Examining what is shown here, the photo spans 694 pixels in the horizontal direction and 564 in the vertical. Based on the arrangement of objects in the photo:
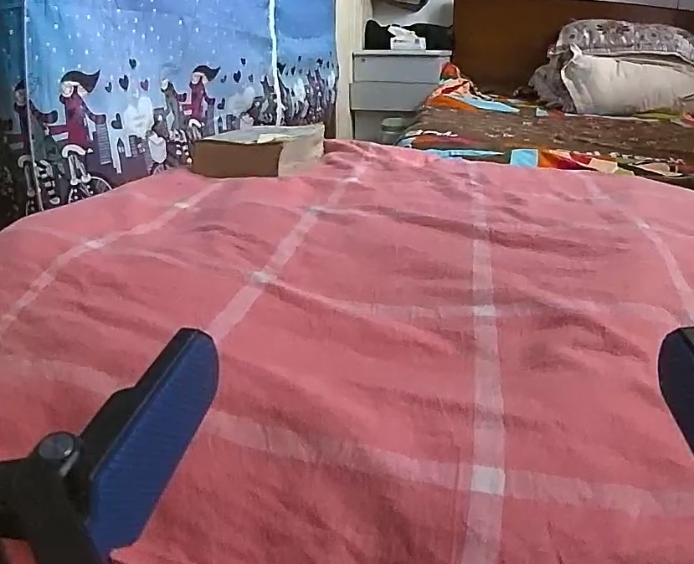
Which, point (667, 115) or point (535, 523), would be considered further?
point (667, 115)

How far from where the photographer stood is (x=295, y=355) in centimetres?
19.1

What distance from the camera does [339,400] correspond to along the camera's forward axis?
0.547ft

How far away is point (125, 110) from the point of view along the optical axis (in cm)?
80.4

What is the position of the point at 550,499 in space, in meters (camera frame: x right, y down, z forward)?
(0.053, 0.063, 0.128)

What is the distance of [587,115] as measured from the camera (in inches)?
68.62

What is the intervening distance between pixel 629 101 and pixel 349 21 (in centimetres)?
125.2

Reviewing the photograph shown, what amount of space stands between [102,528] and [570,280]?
22.0 cm

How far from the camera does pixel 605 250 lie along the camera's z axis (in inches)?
9.91

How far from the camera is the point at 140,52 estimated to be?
2.651 ft

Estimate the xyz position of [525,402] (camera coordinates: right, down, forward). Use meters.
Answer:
(0.057, 0.042, 0.161)

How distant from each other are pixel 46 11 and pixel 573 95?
5.988 ft

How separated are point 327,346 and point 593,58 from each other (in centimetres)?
206.1

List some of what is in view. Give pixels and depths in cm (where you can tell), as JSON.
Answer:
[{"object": "bed", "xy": [609, 143]}, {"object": "brown book", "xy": [256, 149], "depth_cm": 42.0}]

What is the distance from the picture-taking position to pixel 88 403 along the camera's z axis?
154mm

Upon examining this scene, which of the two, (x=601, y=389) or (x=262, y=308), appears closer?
(x=601, y=389)

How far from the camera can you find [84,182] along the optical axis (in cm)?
75.4

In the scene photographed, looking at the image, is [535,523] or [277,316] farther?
[277,316]
